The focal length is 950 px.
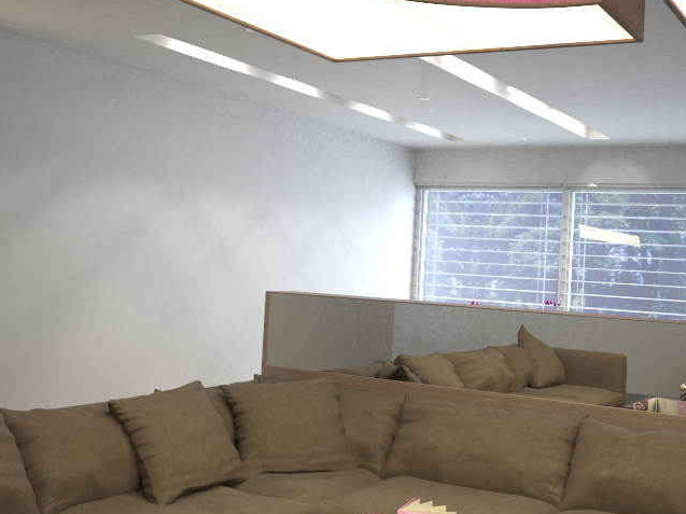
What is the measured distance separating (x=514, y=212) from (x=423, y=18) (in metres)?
7.92

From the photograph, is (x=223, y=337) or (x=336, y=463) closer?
(x=336, y=463)

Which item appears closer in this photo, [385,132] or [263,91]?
[263,91]

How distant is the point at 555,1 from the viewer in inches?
103

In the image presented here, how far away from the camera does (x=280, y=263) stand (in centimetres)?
880

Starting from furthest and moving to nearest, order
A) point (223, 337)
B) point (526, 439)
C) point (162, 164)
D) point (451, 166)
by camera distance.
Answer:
1. point (451, 166)
2. point (223, 337)
3. point (162, 164)
4. point (526, 439)

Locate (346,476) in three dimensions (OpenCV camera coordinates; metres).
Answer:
(0.01, 0.78, 3.40)

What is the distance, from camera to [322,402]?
355cm

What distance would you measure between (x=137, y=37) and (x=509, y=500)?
4073 millimetres

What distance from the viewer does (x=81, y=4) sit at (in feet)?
17.3

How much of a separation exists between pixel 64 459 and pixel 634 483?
1750mm

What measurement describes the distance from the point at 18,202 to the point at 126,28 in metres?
1.36

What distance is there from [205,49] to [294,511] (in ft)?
13.0

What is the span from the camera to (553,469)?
3190 mm

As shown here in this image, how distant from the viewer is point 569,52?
5.74 meters

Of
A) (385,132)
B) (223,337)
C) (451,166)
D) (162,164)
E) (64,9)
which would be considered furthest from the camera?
(451,166)

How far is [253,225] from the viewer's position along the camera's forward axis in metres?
8.41

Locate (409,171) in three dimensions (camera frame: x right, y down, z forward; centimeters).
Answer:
(77, -99, 1098)

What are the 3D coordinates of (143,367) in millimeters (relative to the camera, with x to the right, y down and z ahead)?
(-1513, 841, 7293)

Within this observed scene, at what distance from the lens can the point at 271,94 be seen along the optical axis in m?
7.84

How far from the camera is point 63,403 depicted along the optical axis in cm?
661

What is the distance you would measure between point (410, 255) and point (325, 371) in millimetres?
7122

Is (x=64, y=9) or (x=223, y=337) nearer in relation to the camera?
(x=64, y=9)
